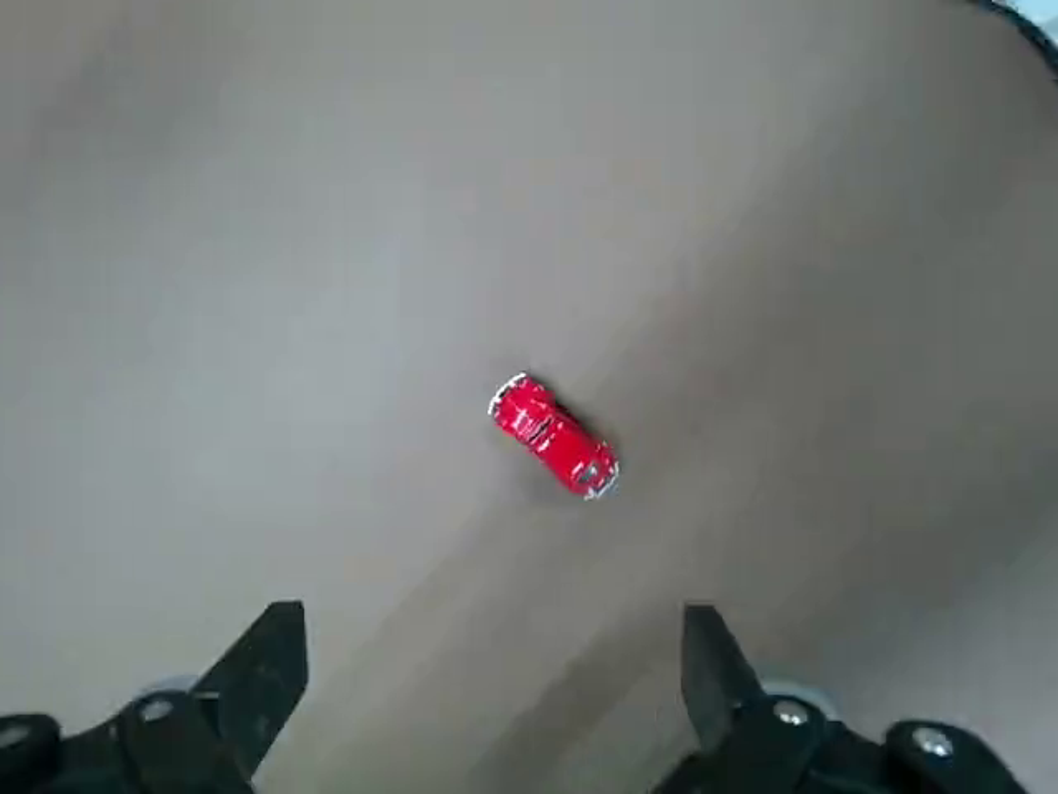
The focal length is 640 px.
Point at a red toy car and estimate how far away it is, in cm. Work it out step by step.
Location: (523, 406)
Opposite edges: (501, 386), (610, 487)
Size in pixels = √((610 − 501)² + (487 − 386)²) = 149 px
Actual size ≈ 12.0 cm
Depth = focal length × actual size ÷ size in pixels = 640 × 12.0 ÷ 149 = 51.5 cm
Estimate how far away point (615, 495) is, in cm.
53.4
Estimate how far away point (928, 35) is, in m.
0.47
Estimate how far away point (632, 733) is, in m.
0.57
